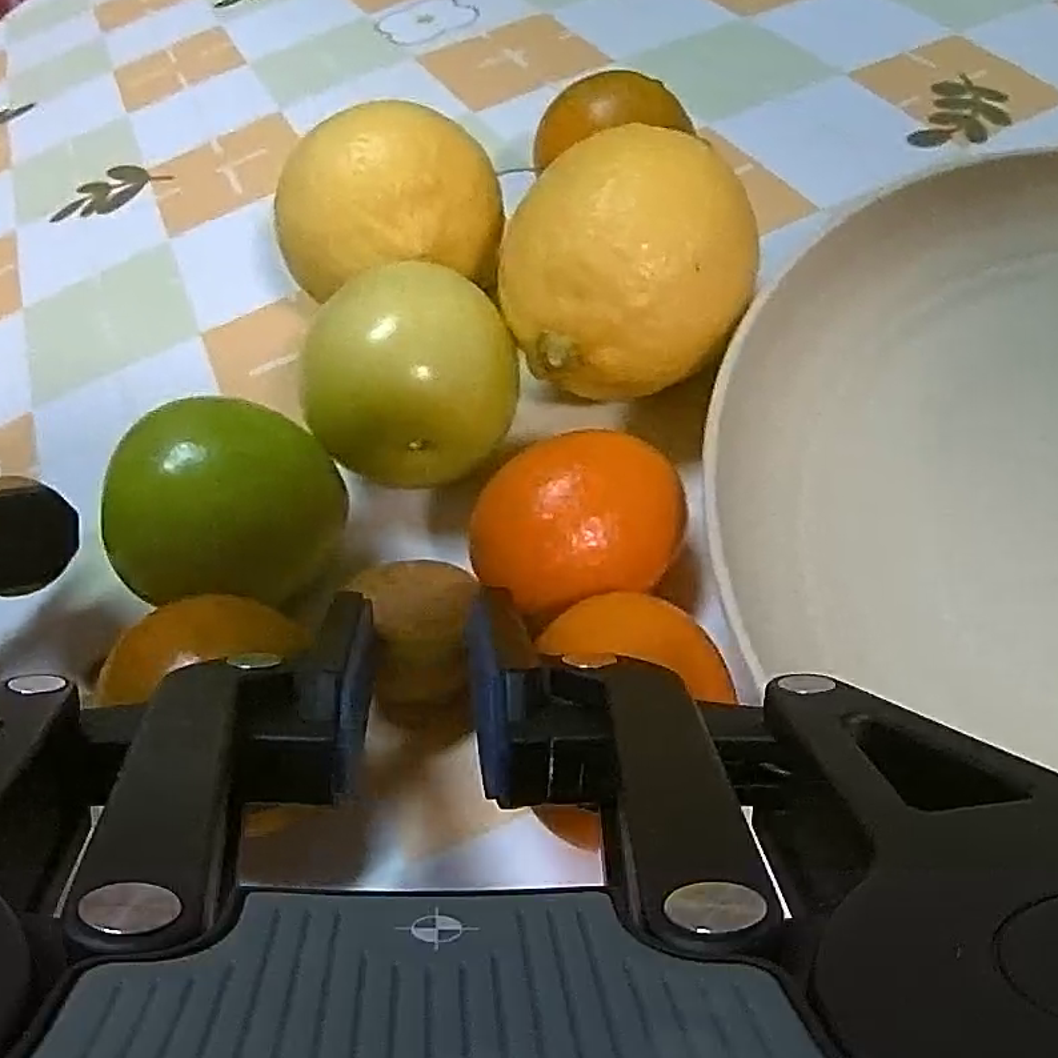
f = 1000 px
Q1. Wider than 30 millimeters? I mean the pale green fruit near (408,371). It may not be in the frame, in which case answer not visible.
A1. yes

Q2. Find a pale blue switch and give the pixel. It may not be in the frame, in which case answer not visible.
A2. not visible

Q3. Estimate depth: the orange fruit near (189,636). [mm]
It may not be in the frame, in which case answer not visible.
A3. 146 millimeters

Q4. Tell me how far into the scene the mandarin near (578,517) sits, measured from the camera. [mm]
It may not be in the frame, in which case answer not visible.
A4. 175 millimeters

